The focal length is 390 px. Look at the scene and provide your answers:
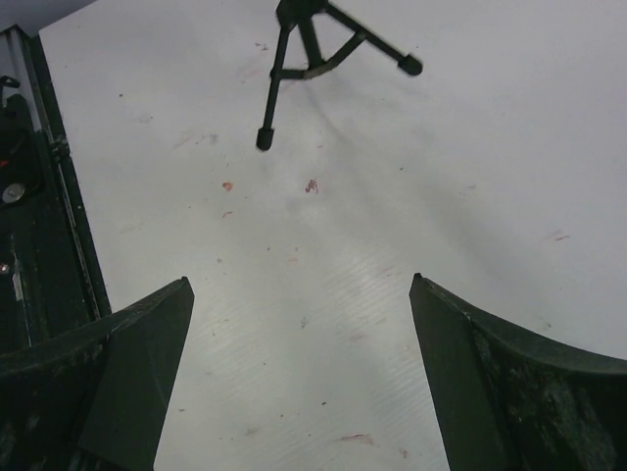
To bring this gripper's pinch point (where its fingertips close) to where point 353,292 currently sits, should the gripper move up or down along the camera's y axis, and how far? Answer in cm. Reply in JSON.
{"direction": "down", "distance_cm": 2.8}

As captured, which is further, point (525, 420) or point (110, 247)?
point (110, 247)

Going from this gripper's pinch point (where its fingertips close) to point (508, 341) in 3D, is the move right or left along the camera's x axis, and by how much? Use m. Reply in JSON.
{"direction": "right", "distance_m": 0.048}

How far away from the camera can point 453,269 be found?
12.93 inches

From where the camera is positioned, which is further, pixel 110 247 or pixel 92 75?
pixel 92 75

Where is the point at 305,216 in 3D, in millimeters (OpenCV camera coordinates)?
(-11, -21, 378)

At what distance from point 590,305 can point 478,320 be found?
0.865 ft

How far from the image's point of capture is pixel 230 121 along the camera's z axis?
0.454m

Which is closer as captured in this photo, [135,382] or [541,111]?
[135,382]

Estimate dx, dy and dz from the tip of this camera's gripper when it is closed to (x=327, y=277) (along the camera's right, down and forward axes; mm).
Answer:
(16, 16, 198)

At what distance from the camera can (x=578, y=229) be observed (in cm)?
32.2

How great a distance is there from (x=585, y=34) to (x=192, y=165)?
45.1 centimetres

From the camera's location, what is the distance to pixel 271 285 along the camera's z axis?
354 millimetres

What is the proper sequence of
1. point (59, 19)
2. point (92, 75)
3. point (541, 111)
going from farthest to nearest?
point (59, 19)
point (92, 75)
point (541, 111)

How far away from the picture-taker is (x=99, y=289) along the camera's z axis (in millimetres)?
390

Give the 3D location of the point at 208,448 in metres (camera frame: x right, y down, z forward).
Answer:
(-0.086, 0.168, 0.304)

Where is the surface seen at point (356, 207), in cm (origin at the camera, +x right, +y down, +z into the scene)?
(3.9, -2.9, 37.2)

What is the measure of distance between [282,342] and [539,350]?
27.1 centimetres

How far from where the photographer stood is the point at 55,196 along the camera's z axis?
45.5 centimetres

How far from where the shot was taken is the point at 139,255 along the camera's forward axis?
0.397m

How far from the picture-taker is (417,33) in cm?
45.6

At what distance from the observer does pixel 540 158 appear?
35.7cm

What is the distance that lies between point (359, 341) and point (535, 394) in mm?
259

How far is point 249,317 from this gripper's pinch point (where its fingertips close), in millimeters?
210

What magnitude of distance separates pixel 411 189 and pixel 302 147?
0.419 feet

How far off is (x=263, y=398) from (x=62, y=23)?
68.4 cm

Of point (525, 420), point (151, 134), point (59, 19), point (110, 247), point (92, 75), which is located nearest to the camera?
point (525, 420)
